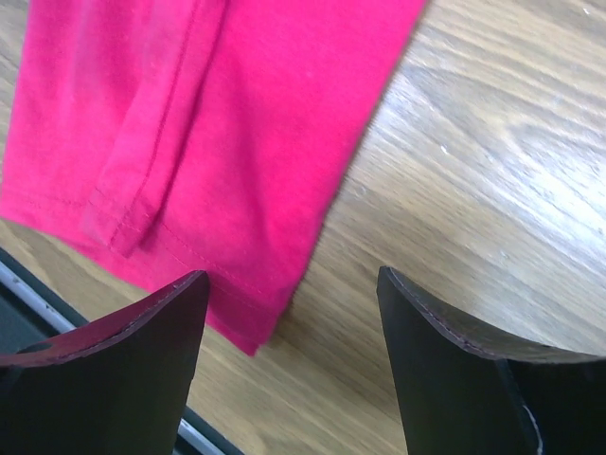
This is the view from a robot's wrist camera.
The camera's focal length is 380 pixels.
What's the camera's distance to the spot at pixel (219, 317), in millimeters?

about 166 millimeters

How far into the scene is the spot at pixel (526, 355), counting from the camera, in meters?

about 0.063 meters

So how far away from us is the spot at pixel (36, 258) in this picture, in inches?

about 8.0 inches

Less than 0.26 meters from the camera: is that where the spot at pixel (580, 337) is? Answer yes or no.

yes

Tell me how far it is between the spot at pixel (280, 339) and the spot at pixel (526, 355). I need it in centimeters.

about 11.5 centimeters

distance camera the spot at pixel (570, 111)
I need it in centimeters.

about 12.3 centimeters

